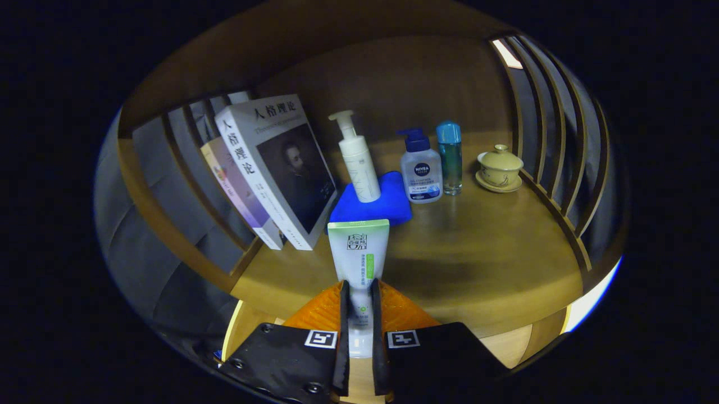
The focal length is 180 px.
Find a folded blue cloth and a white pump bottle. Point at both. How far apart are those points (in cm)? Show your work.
Folded blue cloth: at (387, 208), depth ~ 28.0 cm
White pump bottle: at (358, 160), depth ~ 27.9 cm
Difference in the image plane ~ 9.8 cm
Depth difference = 28.0 - 27.9 = 0.1 cm
Total distance = sqrt(difference in the image plane**2 + depth difference**2) = sqrt(9.8**2 + 0.1**2) = 9.8 cm
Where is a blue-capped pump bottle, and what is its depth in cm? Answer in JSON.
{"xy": [421, 169], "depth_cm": 25.6}
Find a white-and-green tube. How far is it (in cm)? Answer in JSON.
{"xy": [358, 255], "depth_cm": 13.1}
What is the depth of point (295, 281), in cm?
23.6
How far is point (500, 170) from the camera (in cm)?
22.9
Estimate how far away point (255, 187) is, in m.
0.212
